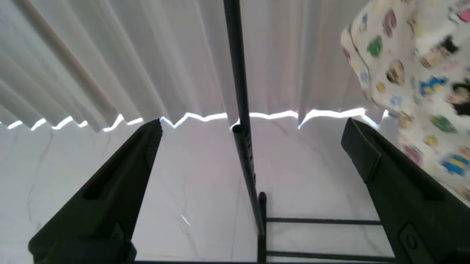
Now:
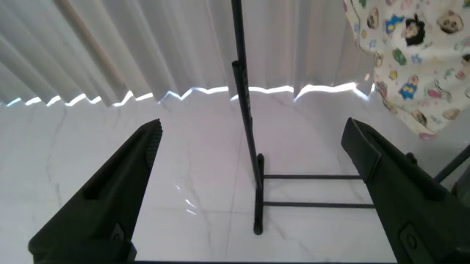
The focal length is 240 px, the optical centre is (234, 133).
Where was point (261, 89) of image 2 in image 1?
[262, 115]
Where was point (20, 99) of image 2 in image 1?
[1, 122]
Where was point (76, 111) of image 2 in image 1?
[62, 136]
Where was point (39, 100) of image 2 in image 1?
[22, 124]
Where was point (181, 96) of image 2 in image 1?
[173, 124]
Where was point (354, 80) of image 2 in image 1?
[362, 105]
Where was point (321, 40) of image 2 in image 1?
[328, 66]
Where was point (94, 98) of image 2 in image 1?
[81, 122]
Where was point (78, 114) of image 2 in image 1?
[65, 139]
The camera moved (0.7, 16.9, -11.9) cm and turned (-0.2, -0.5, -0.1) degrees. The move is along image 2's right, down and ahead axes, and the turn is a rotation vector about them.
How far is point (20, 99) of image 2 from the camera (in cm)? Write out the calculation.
In image 1: (1, 122)
Lens distortion: too large to triangulate
Depth by eye ≈ 181.4 cm
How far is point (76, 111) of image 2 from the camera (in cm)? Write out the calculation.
In image 1: (62, 136)
Lens distortion: small
With the camera's turn undone = (62, 136) rotated by (0.2, 0.5, 0.1) degrees = (65, 135)
Parallax in y = 135 − 111 = 24 px
Pixels from centre = 135 − 133 = 2 px
Depth = (focal length × move down − pixels from centre × move ahead) / parallax = (240 × 16.9 − 2 × (-11.9)) / 24 = (4056 − (-23.8)) / 24 = 4079.8 / 24 = 170.0 cm
